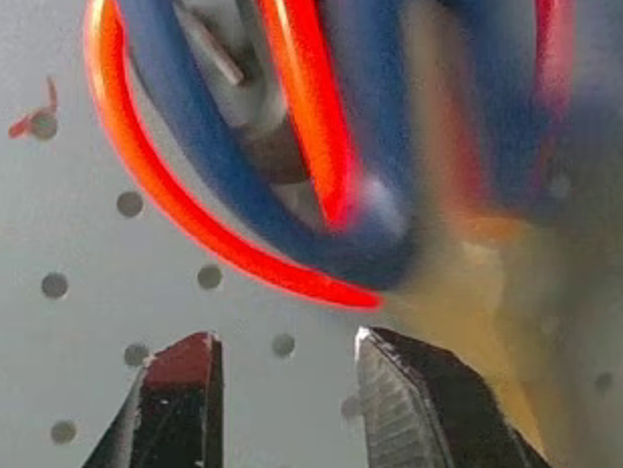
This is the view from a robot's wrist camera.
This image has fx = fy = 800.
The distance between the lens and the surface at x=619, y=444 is 8.7 inches.
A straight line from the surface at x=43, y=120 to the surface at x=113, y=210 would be 0.9 inches long.
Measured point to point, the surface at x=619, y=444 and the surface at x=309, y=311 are 3.9 inches apart.
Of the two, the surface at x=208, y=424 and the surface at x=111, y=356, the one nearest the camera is the surface at x=208, y=424.
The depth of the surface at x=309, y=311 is 7.3 inches.
